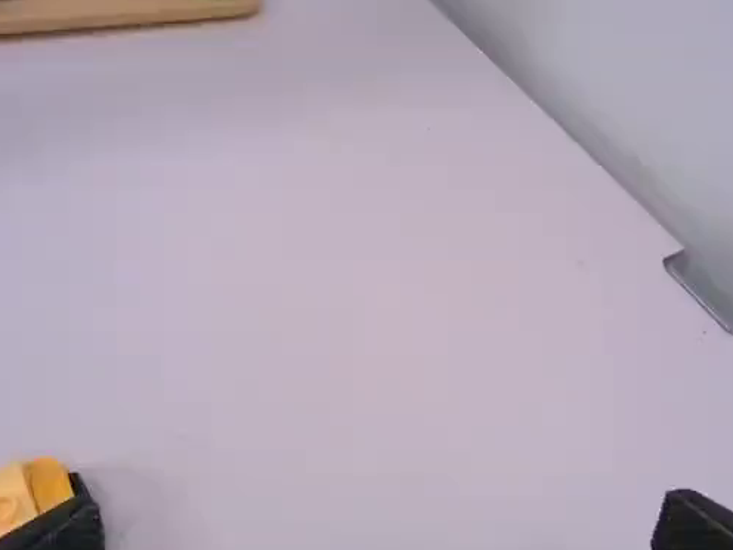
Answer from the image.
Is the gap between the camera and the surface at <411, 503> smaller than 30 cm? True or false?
true
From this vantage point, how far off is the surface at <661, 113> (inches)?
~16.2 in
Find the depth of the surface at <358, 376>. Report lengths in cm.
~28.5 cm
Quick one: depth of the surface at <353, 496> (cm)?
~24.7 cm
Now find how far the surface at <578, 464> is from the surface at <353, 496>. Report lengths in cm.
~11.3 cm
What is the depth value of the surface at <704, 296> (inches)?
~14.5 in
